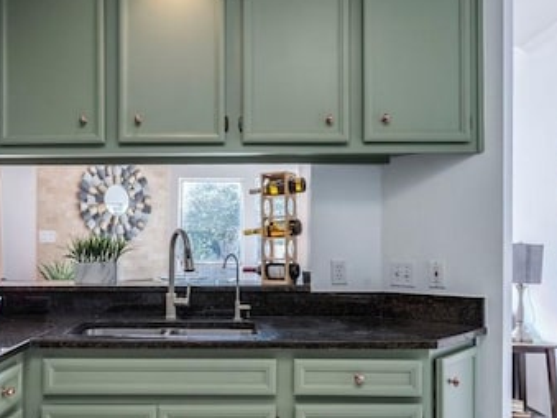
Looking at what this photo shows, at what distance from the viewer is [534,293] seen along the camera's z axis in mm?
4001

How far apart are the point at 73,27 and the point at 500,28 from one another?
1695 mm

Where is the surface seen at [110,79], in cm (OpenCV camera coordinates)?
(-67, -52, 208)

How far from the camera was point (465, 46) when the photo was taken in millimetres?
2295

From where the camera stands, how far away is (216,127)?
6.98ft

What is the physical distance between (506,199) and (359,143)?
2.03ft

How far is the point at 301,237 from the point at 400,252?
0.45 metres

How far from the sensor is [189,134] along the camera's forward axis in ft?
6.93

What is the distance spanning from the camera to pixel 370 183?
8.49 feet

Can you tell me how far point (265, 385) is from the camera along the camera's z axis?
5.98 ft

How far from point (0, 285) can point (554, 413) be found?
3237mm

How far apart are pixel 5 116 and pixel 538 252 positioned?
3055mm

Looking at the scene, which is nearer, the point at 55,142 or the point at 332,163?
the point at 55,142

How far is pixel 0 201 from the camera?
5478 millimetres

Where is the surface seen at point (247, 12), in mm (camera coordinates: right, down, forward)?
(-135, -779, 2164)

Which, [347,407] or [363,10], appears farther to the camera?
[363,10]

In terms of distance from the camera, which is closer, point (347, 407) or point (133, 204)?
point (347, 407)

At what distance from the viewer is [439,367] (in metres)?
1.98

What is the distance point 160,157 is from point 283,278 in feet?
2.70

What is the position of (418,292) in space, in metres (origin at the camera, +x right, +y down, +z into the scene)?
(0.59, 0.36, 2.46)

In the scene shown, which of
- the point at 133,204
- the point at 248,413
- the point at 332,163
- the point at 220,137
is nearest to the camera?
the point at 248,413

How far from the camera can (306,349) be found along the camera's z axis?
1850mm

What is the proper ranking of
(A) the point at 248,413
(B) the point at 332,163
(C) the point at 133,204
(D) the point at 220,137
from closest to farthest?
(A) the point at 248,413 → (D) the point at 220,137 → (B) the point at 332,163 → (C) the point at 133,204
